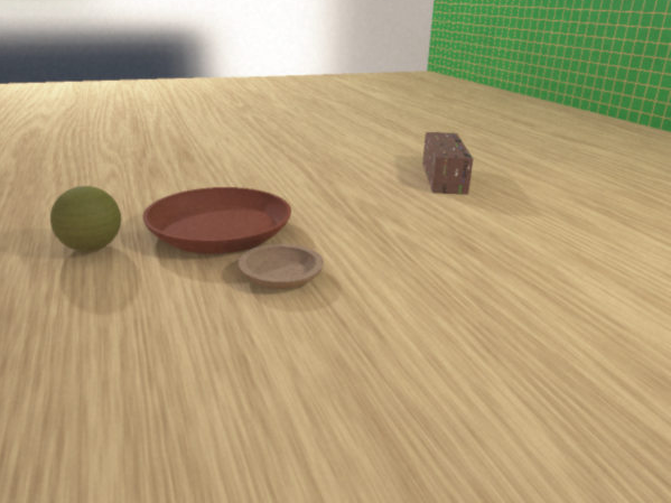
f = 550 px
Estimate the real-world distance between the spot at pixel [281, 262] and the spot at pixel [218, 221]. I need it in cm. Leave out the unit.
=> 8
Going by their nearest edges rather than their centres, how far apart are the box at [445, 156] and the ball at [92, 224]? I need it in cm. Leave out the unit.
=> 26
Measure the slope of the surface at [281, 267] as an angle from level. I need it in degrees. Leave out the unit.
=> 0
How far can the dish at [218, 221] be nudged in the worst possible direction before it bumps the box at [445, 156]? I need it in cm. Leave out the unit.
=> 14
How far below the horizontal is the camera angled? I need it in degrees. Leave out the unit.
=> 25
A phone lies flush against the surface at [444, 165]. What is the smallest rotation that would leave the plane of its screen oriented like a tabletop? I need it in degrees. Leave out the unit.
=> 90
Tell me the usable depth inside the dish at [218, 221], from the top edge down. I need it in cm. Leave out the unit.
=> 1
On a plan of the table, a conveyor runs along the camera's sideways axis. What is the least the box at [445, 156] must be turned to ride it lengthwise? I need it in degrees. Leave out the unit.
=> 87
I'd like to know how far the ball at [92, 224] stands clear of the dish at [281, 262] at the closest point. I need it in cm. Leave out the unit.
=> 9
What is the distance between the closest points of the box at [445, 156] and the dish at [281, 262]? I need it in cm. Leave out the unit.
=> 17
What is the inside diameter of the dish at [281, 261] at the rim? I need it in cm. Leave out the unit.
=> 4
